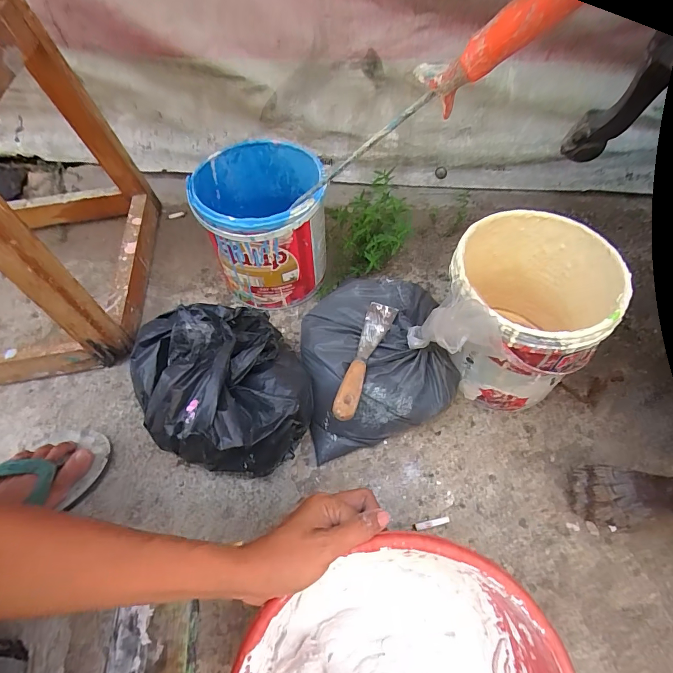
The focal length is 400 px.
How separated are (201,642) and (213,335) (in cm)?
32.3

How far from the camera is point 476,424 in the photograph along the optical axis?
53.4cm

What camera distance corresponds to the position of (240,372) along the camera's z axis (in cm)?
47.8

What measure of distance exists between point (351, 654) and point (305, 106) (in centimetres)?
77.9

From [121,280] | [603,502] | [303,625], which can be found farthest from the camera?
[121,280]

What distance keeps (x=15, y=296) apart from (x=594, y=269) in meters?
0.894

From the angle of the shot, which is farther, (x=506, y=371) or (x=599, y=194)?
(x=599, y=194)

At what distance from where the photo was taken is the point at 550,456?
504 mm

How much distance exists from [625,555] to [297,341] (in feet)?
1.575

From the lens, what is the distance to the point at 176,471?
50.6cm

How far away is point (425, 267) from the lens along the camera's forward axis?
69.4 centimetres

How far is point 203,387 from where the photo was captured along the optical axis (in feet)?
1.465

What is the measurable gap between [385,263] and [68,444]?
54.0 centimetres

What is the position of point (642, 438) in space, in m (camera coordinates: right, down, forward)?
(0.392, 0.131, 0.508)

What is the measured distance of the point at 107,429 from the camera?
0.542 metres

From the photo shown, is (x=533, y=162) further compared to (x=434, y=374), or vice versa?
(x=533, y=162)

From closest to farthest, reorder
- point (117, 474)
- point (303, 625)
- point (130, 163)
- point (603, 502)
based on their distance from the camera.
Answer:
point (303, 625) → point (603, 502) → point (117, 474) → point (130, 163)

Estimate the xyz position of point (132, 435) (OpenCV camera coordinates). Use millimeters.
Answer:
(-274, 134, 534)

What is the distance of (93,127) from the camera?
633 mm

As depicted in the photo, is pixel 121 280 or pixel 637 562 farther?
pixel 121 280

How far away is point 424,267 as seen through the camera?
27.32 inches

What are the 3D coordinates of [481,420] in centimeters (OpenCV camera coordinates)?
(19.5, 11.4, 53.5)

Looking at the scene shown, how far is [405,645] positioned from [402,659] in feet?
0.035
